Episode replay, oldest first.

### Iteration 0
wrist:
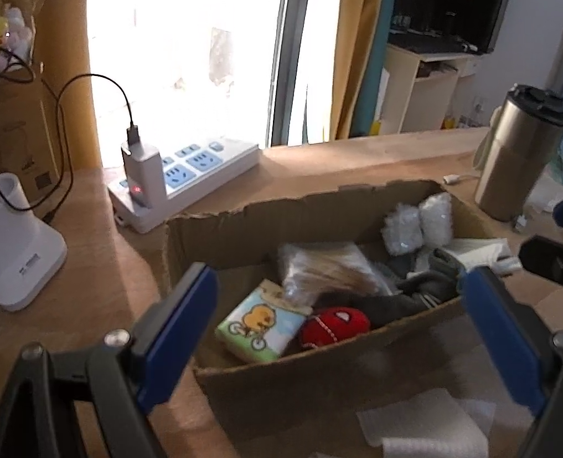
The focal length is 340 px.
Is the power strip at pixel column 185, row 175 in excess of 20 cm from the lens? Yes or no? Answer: yes
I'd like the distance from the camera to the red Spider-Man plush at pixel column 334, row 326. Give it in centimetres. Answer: The depth is 23.1 cm.
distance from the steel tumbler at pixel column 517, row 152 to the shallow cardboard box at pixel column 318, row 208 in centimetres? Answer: That's roughly 24.1 cm.
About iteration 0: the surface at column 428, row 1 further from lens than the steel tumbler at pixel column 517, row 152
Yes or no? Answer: yes
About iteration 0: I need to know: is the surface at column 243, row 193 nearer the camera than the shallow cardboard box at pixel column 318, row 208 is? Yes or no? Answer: no

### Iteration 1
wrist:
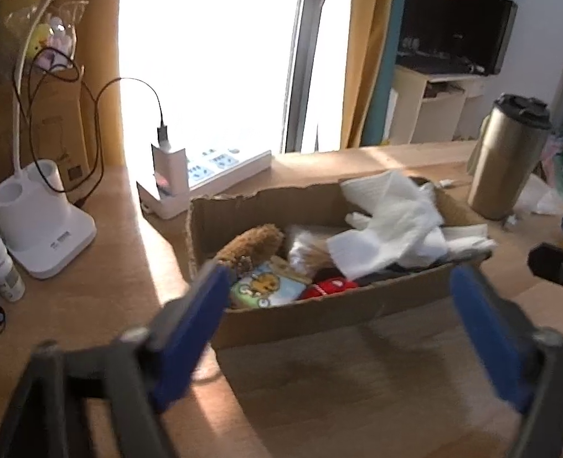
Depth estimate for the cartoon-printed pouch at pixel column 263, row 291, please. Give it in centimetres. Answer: It's about 27.6 cm away.
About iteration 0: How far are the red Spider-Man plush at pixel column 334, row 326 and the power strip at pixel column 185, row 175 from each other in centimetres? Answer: They're about 23.1 cm apart.
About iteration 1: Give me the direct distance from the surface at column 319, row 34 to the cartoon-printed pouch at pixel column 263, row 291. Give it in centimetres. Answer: approx 116.0 cm
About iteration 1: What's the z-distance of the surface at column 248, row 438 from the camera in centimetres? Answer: Somewhere near 21.0 cm.
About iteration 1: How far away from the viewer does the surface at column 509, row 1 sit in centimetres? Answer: It's about 115.9 cm away.
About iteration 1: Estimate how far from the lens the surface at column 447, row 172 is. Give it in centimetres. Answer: Its depth is about 50.6 cm.
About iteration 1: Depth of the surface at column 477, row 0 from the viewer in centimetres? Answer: It's 127.1 cm away.
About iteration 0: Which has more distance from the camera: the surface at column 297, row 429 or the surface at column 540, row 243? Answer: The farther one is the surface at column 297, row 429.
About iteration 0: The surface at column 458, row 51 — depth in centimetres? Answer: Estimated at 119.3 cm.
